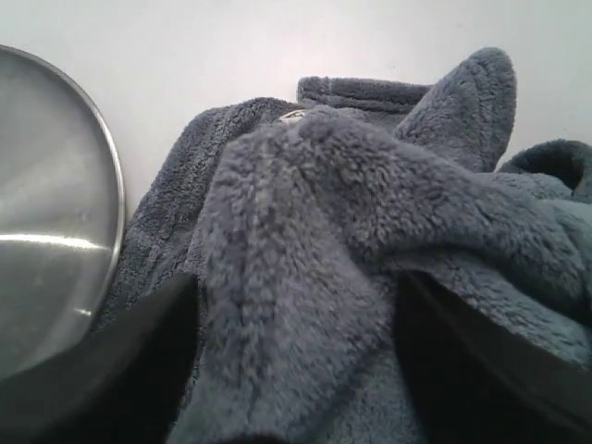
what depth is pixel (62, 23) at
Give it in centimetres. Approx. 30.8 centimetres
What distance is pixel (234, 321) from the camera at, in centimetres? Approx. 11.0 centimetres
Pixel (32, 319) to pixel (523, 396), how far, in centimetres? Approx. 26.3 centimetres
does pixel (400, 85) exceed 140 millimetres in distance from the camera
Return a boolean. True
